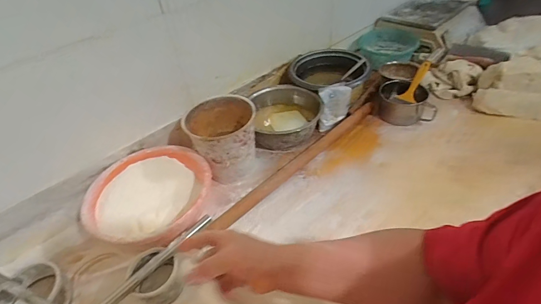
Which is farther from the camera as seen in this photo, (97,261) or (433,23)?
(433,23)

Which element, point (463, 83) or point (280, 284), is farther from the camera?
point (463, 83)

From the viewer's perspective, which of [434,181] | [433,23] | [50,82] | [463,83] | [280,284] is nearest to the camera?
[280,284]

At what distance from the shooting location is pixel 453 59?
0.899 meters

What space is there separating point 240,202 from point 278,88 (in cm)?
36.8

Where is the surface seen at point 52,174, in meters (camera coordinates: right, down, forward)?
(-0.508, 0.053, 0.725)

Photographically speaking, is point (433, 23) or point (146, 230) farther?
point (433, 23)

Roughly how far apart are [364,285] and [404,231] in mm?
91

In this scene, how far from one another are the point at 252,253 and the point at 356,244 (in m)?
0.134

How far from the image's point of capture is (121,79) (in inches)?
27.90

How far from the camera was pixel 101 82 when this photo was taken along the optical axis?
693 millimetres

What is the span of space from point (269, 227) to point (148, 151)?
1.174ft

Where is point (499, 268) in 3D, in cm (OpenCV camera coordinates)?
(18.5, 9.4, 25.1)

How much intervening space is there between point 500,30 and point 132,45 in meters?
1.089

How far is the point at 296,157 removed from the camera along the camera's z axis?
0.856 m

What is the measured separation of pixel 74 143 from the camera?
0.729 metres

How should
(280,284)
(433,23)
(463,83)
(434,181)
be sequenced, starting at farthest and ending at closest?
(433,23)
(463,83)
(434,181)
(280,284)

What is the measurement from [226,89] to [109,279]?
53.5 cm

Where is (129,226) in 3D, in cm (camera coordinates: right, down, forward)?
(-30.8, 16.2, 67.8)

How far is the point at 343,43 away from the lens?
110.0 cm

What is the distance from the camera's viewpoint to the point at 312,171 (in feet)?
2.667

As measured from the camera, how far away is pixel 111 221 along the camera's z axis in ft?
2.177

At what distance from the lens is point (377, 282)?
38.5cm
